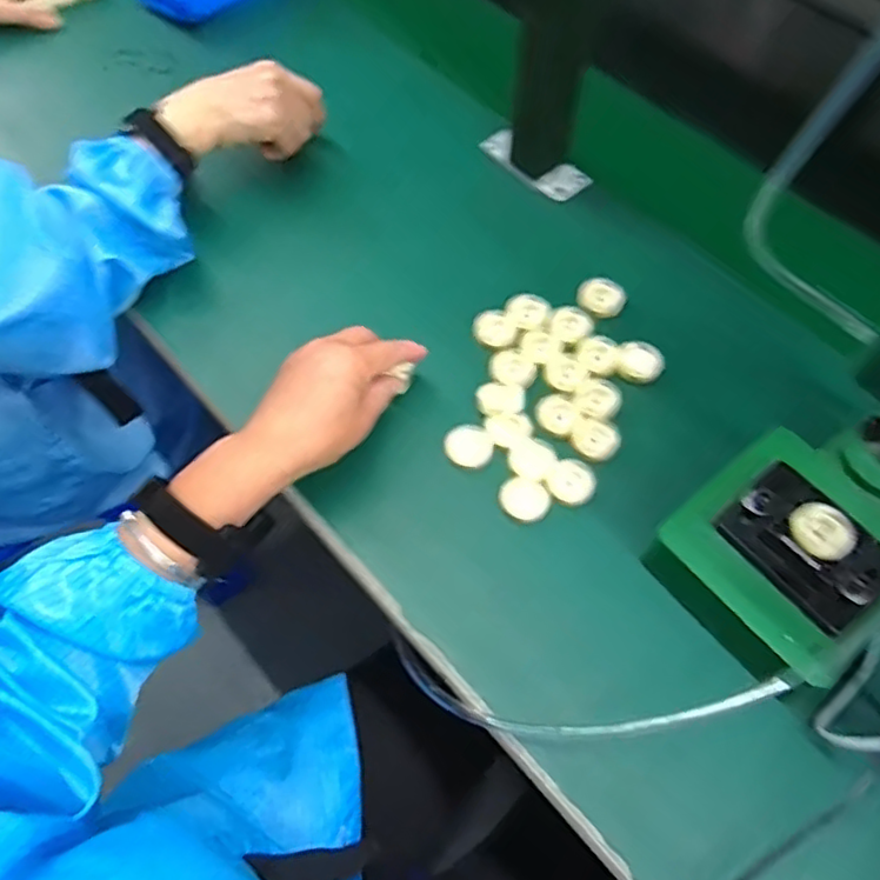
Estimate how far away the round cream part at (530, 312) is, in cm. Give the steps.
Opposite edges: (504, 311), (551, 311)
Actual span ≈ 3.7 cm
Span in the image = 551 - 504 = 47 px
Focal length ≈ 720 px
Depth = focal length × actual span / span in the image = 720 × 3.7 / 47 = 56.7 cm
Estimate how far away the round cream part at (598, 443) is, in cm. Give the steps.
Opposite edges: (568, 441), (621, 441)
Actual span ≈ 3.8 cm
Span in the image = 621 - 568 = 53 px
Depth = focal length × actual span / span in the image = 720 × 3.8 / 53 = 51.6 cm
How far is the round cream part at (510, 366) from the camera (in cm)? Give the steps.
Opposite edges: (488, 369), (537, 369)
Actual span ≈ 3.7 cm
Span in the image = 537 - 488 = 49 px
Depth = focal length × actual span / span in the image = 720 × 3.7 / 49 = 54.4 cm
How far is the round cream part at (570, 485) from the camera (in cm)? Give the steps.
Opposite edges: (545, 482), (596, 482)
Actual span ≈ 3.6 cm
Span in the image = 596 - 545 = 51 px
Depth = focal length × actual span / span in the image = 720 × 3.6 / 51 = 50.8 cm
